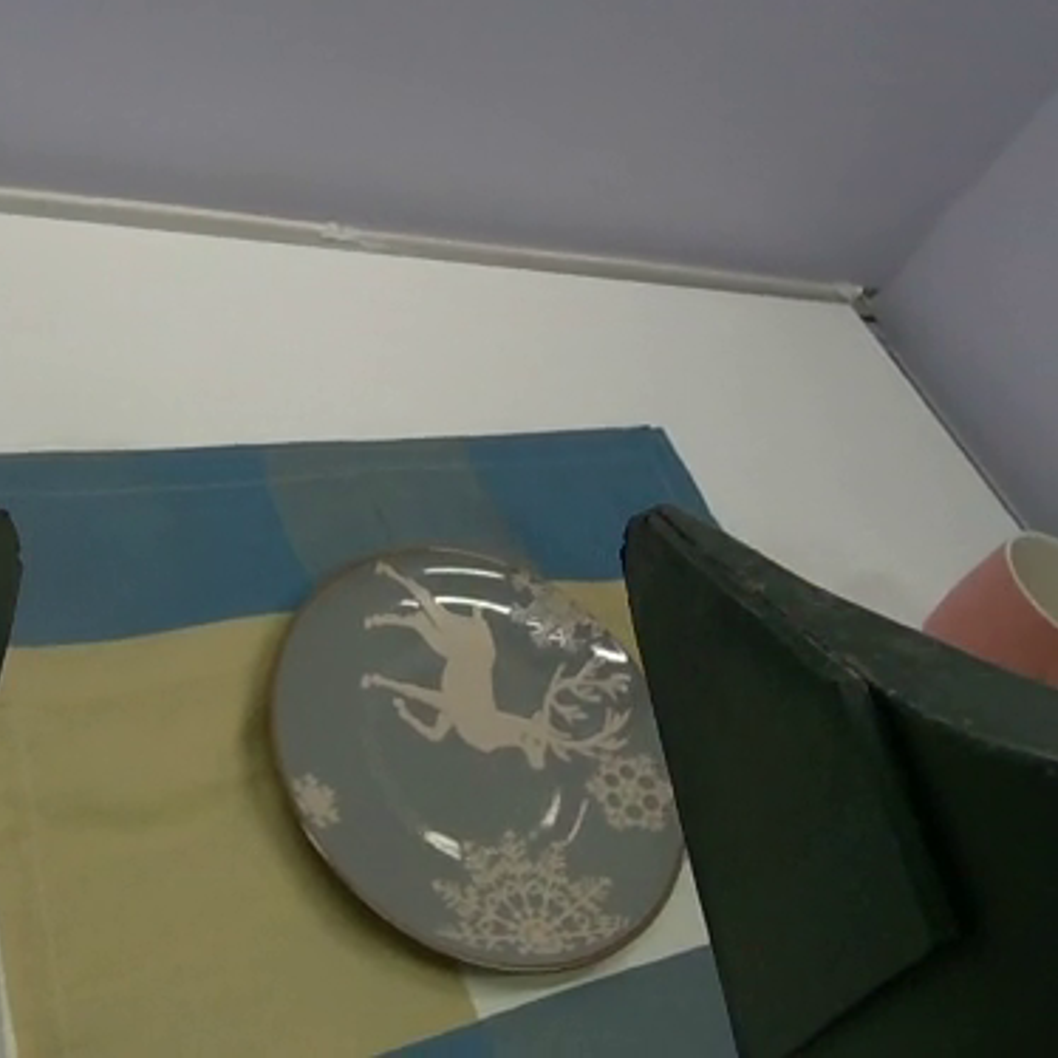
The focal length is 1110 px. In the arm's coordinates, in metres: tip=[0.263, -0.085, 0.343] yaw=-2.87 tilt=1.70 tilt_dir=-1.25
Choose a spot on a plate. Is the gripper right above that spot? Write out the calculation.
Plate: pixel (465, 734)
Going straight down, the gripper lands: below the picture
Gap right in the picture ≈ 0.171 m
Gap up in the picture ≈ 0.179 m
Picture right, in the arm's axes = (cos(yaw), sin(yaw)) = (cos(-2.87), sin(-2.87)) = (-0.963, -0.268)
Picture up, in the arm's axes = (-sin(yaw), cos(yaw)) = (0.268, -0.963)
Move = gap right × picture right + gap up × picture up = 0.171 × (-0.963, -0.268) + 0.179 × (0.268, -0.963) = (-0.117, -0.218) m
Target = tip + move = (0.263, -0.085) + (-0.117, -0.218) = (0.146, -0.303) m
Distance to move = √((-0.117)² + (-0.218)²) = 0.247 m
Lined up (within 0.02 m)? 0.247 ≥ 0.02, so no
